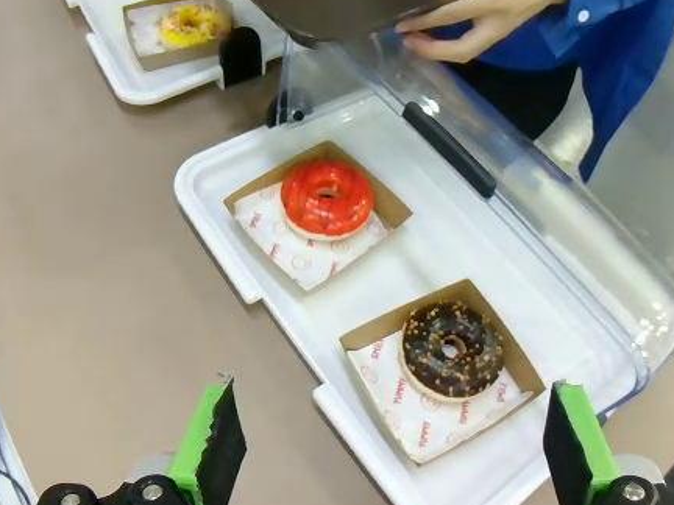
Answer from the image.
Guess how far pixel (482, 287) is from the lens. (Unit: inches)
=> approx. 21.7 inches
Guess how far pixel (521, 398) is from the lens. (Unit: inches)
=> approx. 18.7 inches
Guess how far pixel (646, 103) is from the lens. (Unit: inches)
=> approx. 88.3 inches
